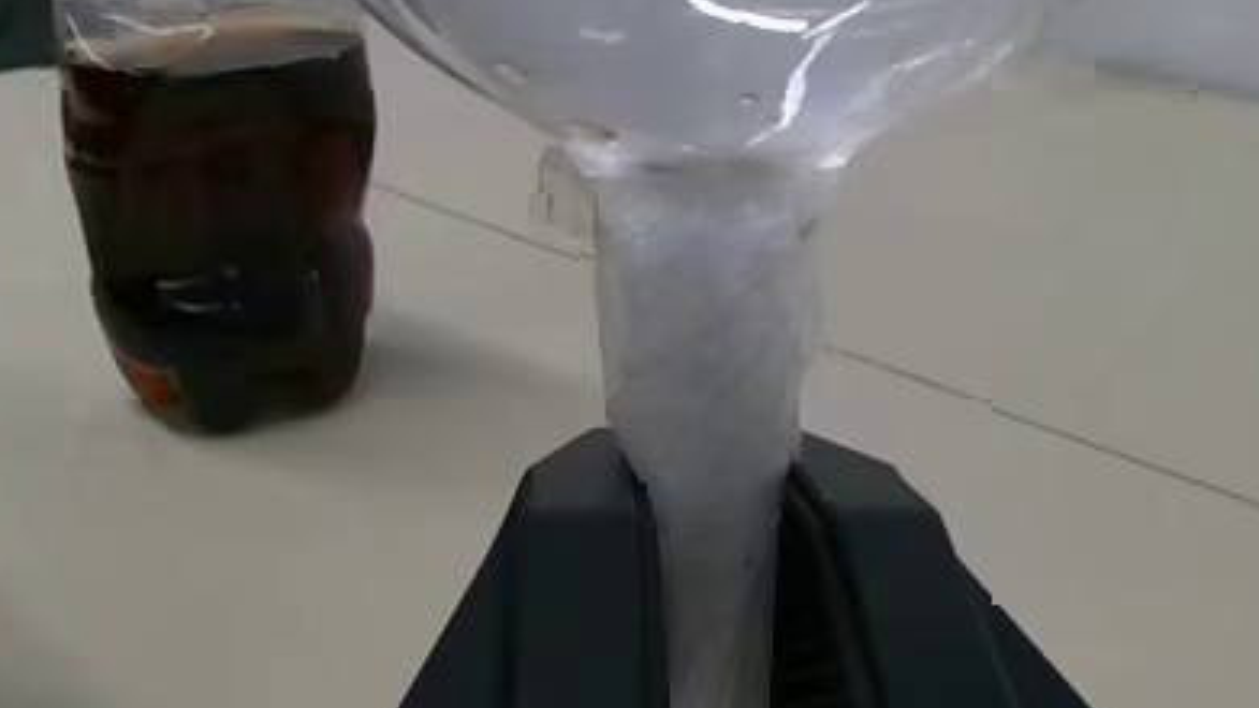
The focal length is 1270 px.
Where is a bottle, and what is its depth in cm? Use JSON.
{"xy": [210, 49], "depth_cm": 26.0}
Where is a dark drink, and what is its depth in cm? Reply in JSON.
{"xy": [217, 152], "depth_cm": 26.6}
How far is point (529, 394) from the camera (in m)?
0.316
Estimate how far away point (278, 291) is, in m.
0.279
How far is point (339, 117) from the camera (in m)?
0.283
